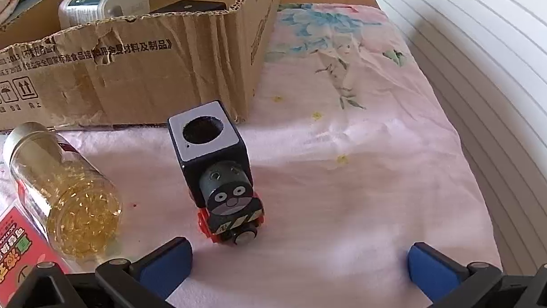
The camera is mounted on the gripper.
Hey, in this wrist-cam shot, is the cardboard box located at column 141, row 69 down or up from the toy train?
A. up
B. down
A. up
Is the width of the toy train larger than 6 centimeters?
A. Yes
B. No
B. No
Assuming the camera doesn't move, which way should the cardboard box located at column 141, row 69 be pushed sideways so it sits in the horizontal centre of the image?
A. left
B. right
B. right
